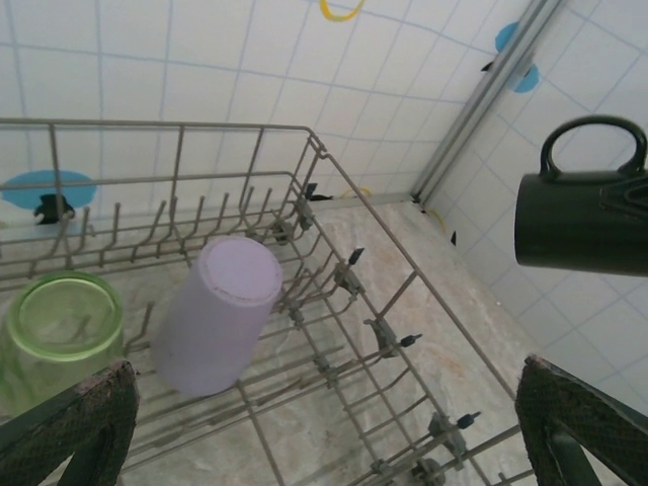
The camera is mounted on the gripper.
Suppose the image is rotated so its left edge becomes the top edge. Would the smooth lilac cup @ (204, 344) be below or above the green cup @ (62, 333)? below
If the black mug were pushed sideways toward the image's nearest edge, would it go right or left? right
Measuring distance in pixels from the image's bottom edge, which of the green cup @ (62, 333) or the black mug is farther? the black mug
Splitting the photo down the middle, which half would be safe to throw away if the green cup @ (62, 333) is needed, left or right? right
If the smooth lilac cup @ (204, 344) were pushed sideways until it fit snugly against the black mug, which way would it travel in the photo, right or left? right
